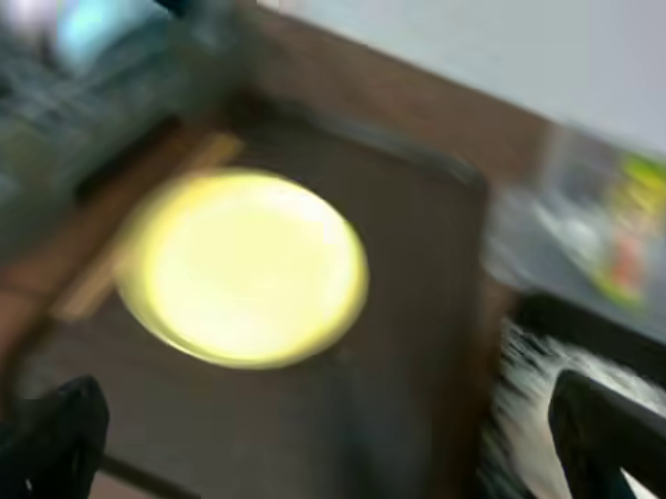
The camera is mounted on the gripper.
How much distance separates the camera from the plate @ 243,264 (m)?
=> In camera coordinates, the plate @ 243,264 has a depth of 0.378 m.
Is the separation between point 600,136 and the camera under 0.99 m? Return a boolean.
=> True
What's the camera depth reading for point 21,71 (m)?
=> Seen from the camera, point 21,71 lies at a depth of 0.402 m.
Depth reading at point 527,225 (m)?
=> Point 527,225 sits 0.458 m from the camera.
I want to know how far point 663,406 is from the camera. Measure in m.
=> Point 663,406 appears at a camera distance of 0.361 m.
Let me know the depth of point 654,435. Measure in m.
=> Point 654,435 is at a depth of 0.068 m.
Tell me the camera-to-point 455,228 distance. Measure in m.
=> The depth of point 455,228 is 0.449 m.
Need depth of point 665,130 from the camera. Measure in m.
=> The estimated depth of point 665,130 from the camera is 0.575 m.
